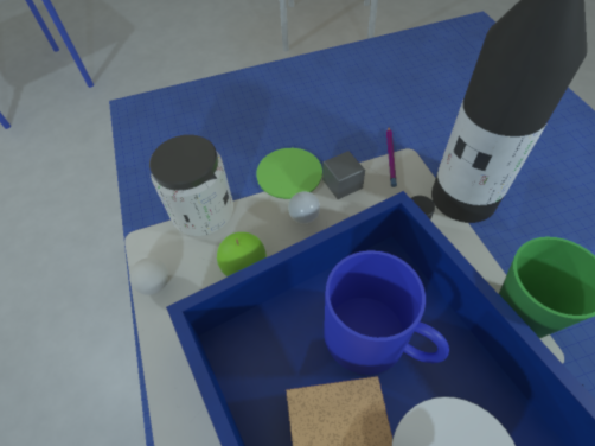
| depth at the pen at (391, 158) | 62.7 cm |
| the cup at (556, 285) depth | 47.1 cm |
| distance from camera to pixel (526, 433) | 42.0 cm |
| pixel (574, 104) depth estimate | 69.1 cm |
